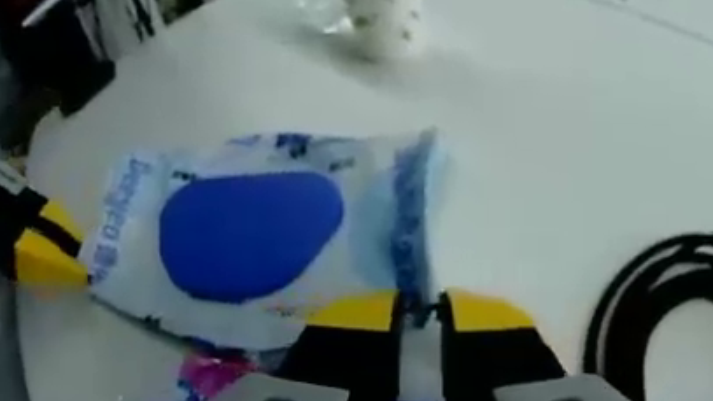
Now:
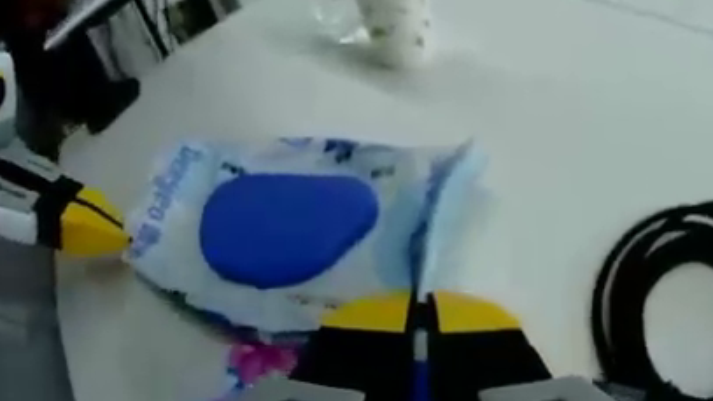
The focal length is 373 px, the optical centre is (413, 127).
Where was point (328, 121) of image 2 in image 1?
[304, 117]
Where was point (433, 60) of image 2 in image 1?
[422, 55]
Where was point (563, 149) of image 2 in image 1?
[560, 162]
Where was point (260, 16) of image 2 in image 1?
[243, 2]
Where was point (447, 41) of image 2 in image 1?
[438, 36]
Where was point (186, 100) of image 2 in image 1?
[160, 87]
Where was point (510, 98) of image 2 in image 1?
[504, 102]
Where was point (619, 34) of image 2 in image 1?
[622, 38]
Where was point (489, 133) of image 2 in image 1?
[479, 140]
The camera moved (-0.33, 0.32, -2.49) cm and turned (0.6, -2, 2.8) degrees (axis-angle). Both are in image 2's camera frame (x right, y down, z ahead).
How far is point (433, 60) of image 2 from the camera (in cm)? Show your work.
In image 1: (422, 55)
Lens distortion: small
Without the rotation = (422, 55) rotated by (-0.6, 2, -2.8) degrees = (432, 58)
Disparity in y = 58 - 60 = -2 px, too small to triangulate
Depth ≈ 30.3 cm
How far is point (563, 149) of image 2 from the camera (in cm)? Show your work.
In image 1: (560, 162)
Lens distortion: too large to triangulate
Depth ≈ 20.5 cm
